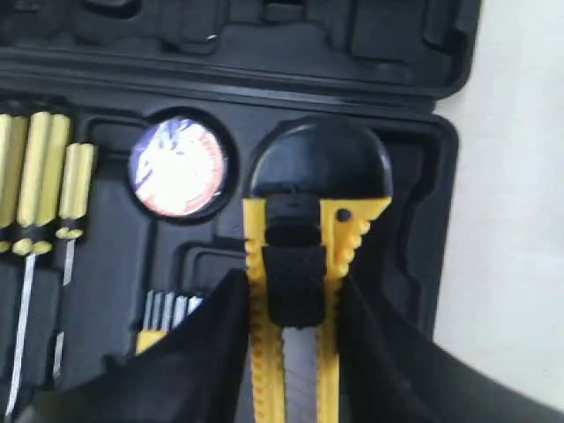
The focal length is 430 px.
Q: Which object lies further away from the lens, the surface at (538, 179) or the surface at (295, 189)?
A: surface at (538, 179)
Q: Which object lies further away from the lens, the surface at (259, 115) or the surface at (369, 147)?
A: surface at (259, 115)
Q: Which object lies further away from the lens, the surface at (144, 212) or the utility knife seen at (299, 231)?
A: surface at (144, 212)
